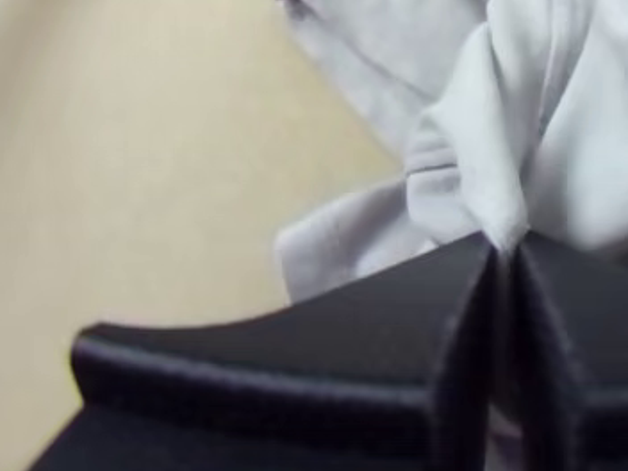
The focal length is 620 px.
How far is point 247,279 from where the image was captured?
0.615 feet

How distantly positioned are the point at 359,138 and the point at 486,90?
0.072 metres

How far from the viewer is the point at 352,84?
0.198 metres

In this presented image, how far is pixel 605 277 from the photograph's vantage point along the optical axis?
7.1cm

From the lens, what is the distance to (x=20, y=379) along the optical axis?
208 millimetres

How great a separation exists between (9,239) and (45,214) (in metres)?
0.023

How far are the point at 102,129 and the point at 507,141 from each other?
0.175 meters

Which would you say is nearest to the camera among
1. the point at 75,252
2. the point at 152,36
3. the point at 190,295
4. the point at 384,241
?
the point at 384,241

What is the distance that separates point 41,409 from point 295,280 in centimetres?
11.6

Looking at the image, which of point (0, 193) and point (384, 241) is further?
point (0, 193)

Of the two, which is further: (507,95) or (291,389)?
(507,95)

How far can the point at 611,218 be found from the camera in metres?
0.103

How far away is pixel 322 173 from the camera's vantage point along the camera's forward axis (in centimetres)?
19.1

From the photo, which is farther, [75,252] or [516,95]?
[75,252]

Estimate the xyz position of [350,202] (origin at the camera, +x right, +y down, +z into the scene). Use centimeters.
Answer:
(1.0, -0.9, 16.2)

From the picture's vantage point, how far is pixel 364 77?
0.645ft

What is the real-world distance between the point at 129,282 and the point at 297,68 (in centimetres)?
9.5

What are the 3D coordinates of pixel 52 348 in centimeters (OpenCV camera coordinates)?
(-9.7, 4.5, 20.7)

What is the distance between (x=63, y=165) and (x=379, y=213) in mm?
145

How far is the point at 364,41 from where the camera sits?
19.6cm

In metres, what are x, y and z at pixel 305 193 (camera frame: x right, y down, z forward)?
(-0.002, -0.013, 0.191)

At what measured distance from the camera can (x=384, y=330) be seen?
6.0 centimetres

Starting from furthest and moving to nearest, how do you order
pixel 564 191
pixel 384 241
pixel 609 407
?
pixel 384 241
pixel 564 191
pixel 609 407
